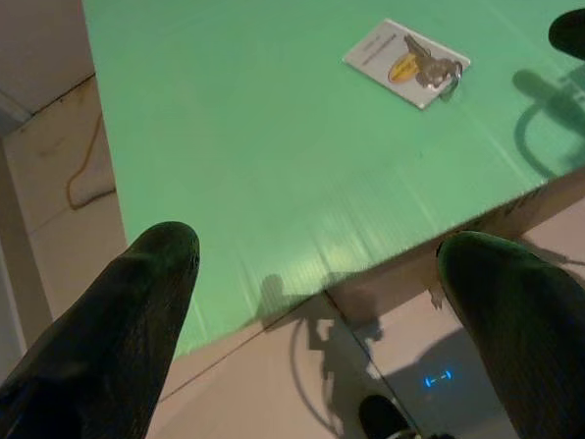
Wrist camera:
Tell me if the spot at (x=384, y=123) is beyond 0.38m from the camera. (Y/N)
N
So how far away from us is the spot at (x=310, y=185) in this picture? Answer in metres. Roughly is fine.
0.27m
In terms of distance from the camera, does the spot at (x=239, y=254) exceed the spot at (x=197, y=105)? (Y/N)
N
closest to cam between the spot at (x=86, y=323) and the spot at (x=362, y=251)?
The spot at (x=86, y=323)
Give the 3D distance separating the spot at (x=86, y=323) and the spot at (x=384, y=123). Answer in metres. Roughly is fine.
0.24m
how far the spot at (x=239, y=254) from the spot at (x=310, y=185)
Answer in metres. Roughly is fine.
0.07m
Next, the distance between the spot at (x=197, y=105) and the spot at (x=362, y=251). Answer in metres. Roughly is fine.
0.19m
